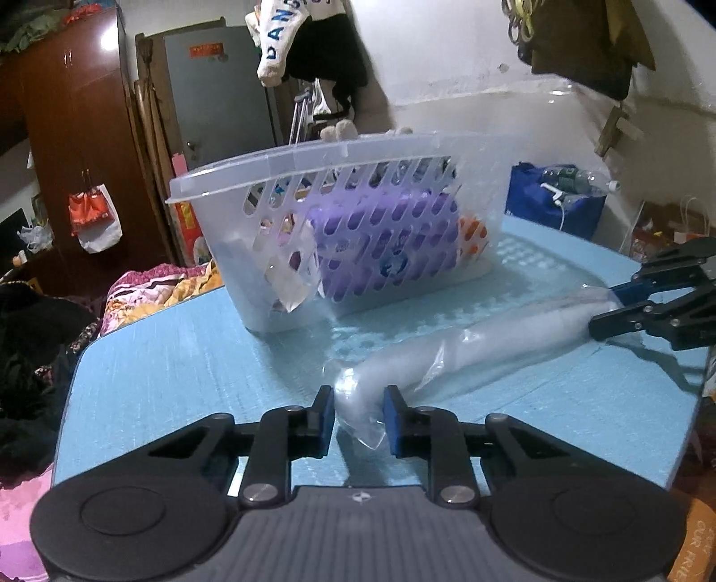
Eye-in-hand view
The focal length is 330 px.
Q1. What's the camera's distance to the purple pack (inches)? Reply in plain English. It may not be in the frame, in which case answer 'unknown'.
A1. 9.5 inches or so.

Q2. The blue table located at x=178, y=371 or the point at x=563, y=147: which one is farther away from the camera? Reply in plain English. It may not be in the frame, in which case answer 'unknown'.
A2. The point at x=563, y=147, it's more distant.

Q3. Find a bottle. Give the pixel, then the depth in inches. It may not be in the frame, in which case answer 'unknown'.
A3. x=571, y=180, 24.4 inches

